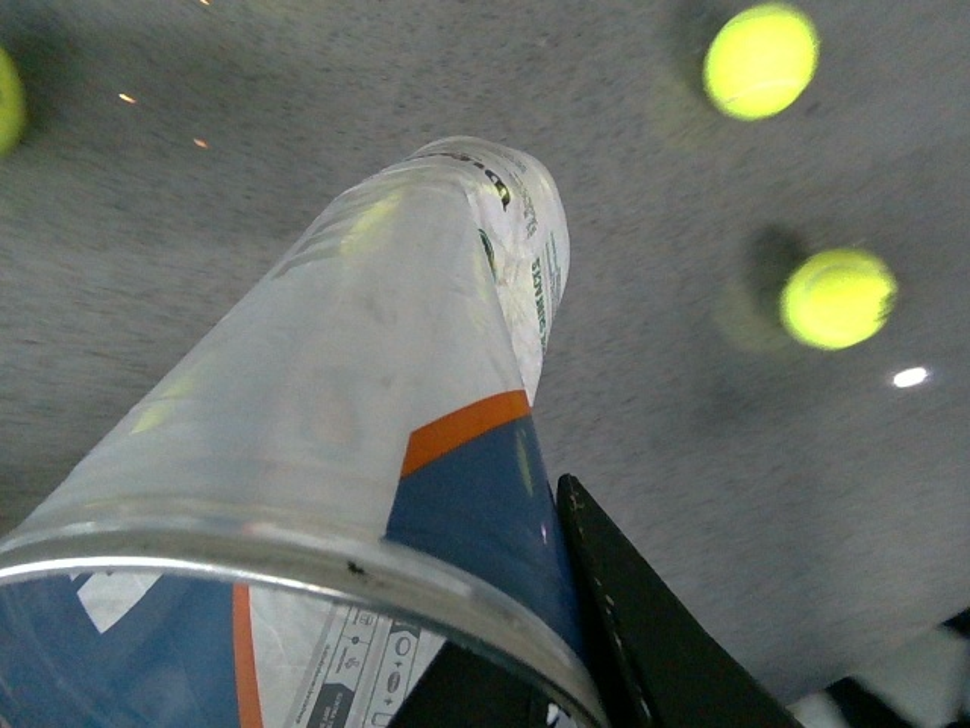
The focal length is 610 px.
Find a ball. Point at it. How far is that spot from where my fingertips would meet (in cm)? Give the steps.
Where the fingertips would meet: at (537, 500), depth ≈ 10.2 cm
Ball: at (840, 296), depth ≈ 38.2 cm
Ahead = object depth - fingertip depth = 38.2 - 10.2 = 28.0 cm
Right of the fingertips ≈ 21.8 cm
Down from the fingertips ≈ -7.0 cm
Distance = √(ahead² + right² + down²) = √(28.0² + 21.8² + (-7.0)²) = 36.2 cm
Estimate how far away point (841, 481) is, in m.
0.458
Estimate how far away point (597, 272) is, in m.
0.383
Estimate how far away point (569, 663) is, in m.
0.064
